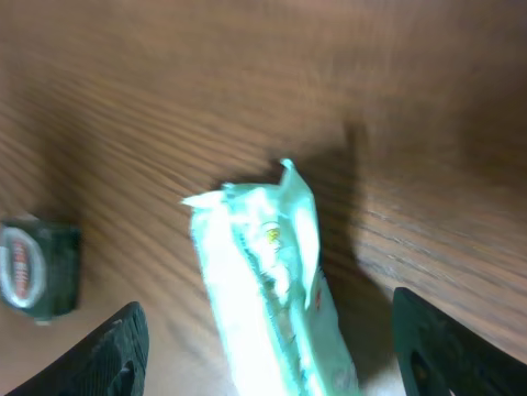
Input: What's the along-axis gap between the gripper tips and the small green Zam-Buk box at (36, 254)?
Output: 12.2 cm
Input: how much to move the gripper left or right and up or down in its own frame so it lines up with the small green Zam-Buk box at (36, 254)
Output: left 14.6 cm, then down 6.0 cm
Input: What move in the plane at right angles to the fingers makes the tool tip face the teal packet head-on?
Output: left 0.2 cm, then up 0.6 cm
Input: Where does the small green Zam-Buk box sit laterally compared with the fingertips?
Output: left 14.6 cm
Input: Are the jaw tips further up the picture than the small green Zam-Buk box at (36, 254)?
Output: no
